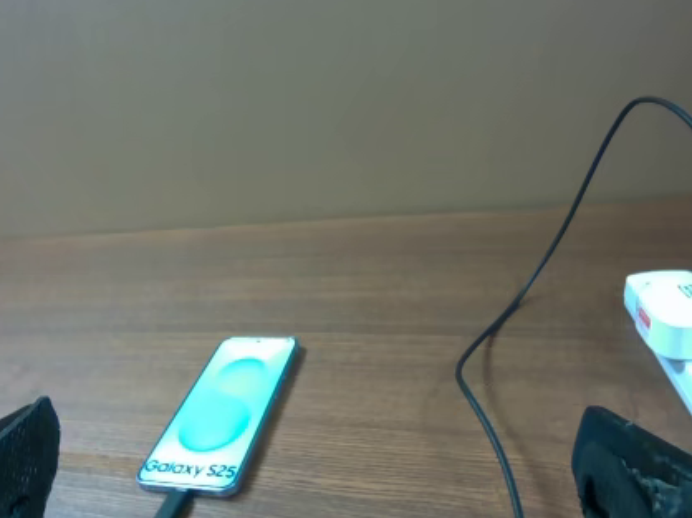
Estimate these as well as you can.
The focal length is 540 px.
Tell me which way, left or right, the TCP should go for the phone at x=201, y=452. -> left
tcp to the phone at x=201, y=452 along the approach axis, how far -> ~17.9 centimeters
